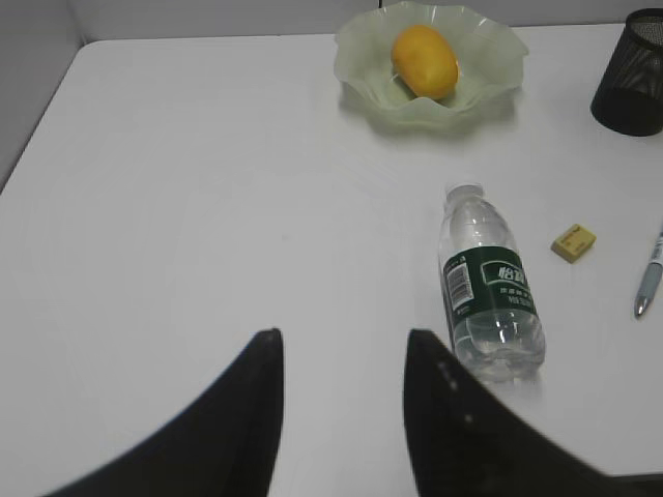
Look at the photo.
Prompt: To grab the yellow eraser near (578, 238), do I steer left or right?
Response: right

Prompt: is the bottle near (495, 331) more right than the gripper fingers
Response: yes

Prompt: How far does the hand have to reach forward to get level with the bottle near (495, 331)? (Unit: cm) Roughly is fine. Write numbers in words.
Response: twenty centimetres

